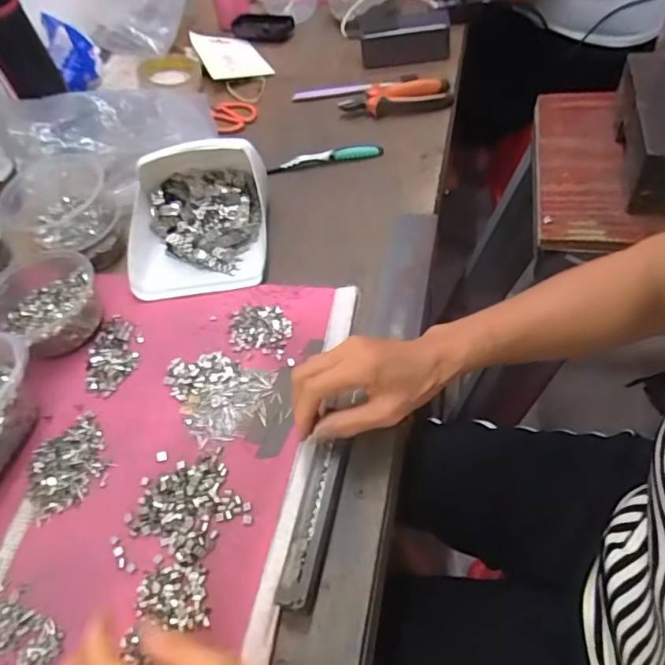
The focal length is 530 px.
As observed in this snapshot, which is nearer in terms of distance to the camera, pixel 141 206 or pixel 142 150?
pixel 141 206

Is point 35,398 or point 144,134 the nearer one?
point 35,398

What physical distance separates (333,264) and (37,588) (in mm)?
385

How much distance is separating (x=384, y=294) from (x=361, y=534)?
9.40 inches

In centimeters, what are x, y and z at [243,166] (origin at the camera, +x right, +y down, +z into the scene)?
(-10.7, -19.8, 63.2)

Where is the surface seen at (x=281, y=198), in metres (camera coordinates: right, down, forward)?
(-0.062, -0.164, 0.651)

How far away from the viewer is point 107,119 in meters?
0.684

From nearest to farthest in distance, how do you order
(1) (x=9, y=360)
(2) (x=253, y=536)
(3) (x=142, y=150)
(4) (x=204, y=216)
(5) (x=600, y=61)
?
(2) (x=253, y=536) < (1) (x=9, y=360) < (4) (x=204, y=216) < (3) (x=142, y=150) < (5) (x=600, y=61)

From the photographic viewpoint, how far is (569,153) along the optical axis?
688 millimetres

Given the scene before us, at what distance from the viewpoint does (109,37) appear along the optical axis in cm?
85.2

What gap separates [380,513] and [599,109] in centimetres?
62.8

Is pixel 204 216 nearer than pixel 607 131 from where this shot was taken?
Yes

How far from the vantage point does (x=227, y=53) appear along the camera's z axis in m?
0.890

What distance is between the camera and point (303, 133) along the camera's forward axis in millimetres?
722

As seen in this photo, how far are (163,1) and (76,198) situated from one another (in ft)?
1.623

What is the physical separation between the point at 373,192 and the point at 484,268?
1.555 ft

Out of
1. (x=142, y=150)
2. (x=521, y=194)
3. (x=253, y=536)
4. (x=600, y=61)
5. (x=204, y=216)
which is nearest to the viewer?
(x=253, y=536)

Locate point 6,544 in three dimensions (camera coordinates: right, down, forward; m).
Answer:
(-0.263, 0.171, 0.429)

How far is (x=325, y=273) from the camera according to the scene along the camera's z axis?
558 mm

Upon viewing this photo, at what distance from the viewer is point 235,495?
1.390 feet

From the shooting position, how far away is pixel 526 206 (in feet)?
2.881

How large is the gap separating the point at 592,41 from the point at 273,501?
104.8cm

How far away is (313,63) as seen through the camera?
0.840 metres
